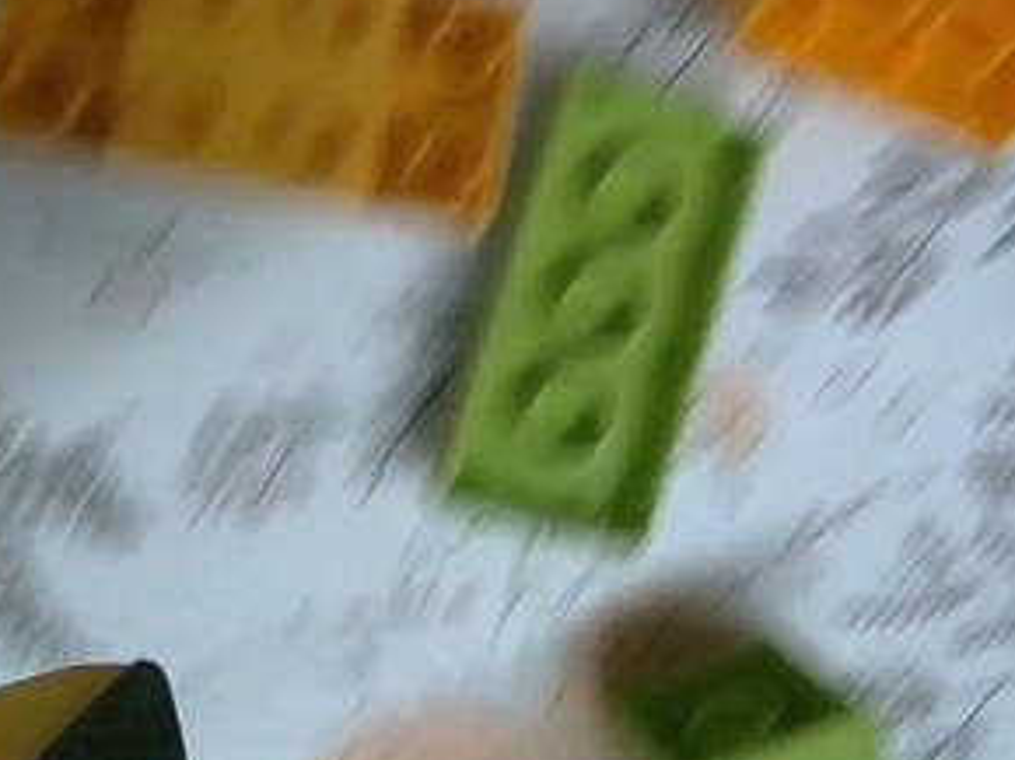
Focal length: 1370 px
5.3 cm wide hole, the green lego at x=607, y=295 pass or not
yes
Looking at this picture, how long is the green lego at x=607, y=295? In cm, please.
6.1 cm
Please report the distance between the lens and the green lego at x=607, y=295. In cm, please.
19.4 cm
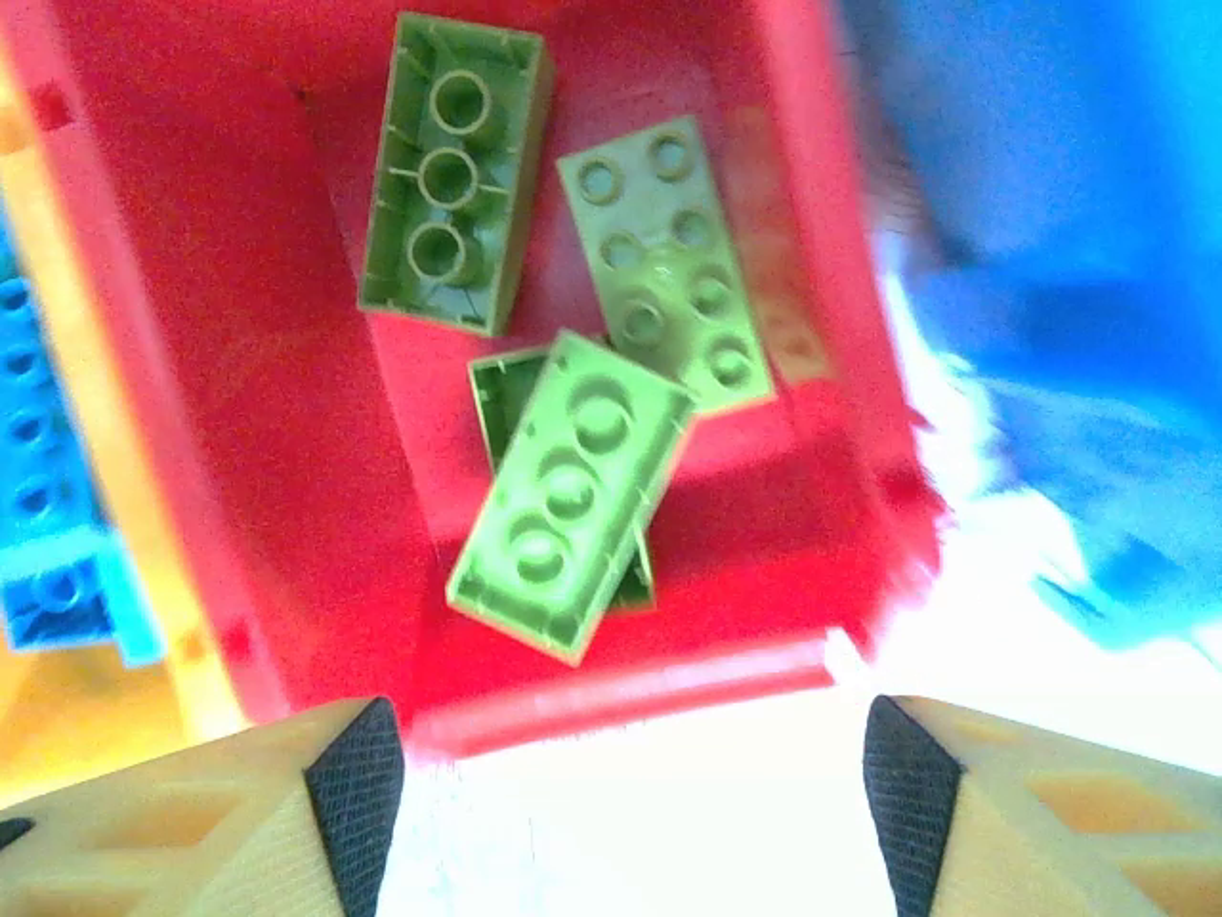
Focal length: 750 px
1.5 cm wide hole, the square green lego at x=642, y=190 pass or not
no
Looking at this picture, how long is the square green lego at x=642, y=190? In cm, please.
6.2 cm
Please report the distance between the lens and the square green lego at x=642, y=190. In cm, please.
16.1 cm
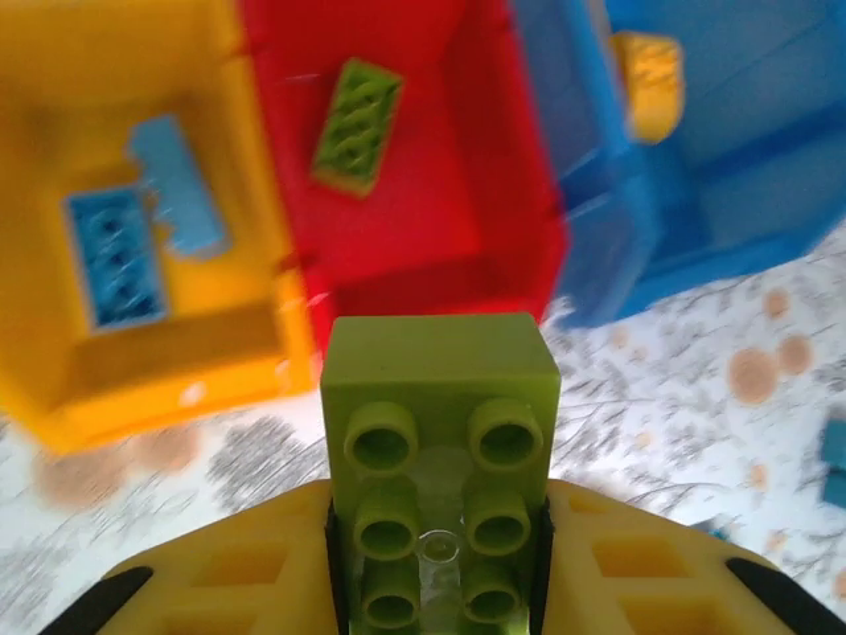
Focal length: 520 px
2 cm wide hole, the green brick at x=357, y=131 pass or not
no
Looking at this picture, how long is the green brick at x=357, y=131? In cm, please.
6.7 cm
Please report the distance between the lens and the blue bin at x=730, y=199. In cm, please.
32.0 cm
